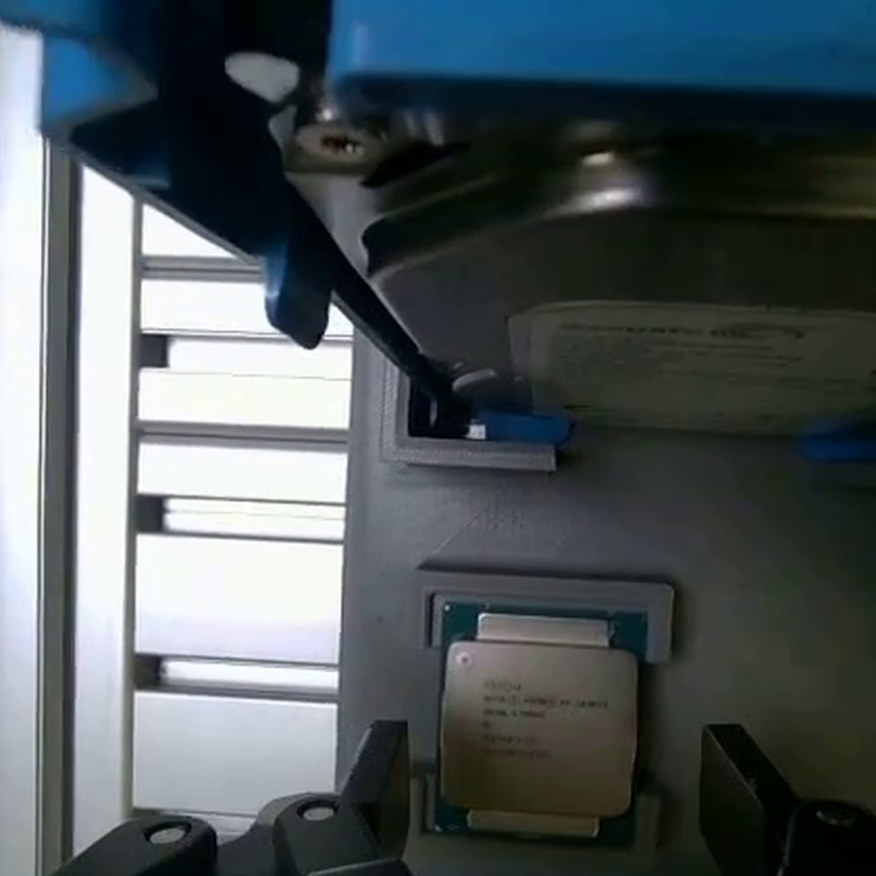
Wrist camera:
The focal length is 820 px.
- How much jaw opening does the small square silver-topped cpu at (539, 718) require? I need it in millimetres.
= 41
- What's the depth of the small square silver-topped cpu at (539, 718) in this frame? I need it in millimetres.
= 173
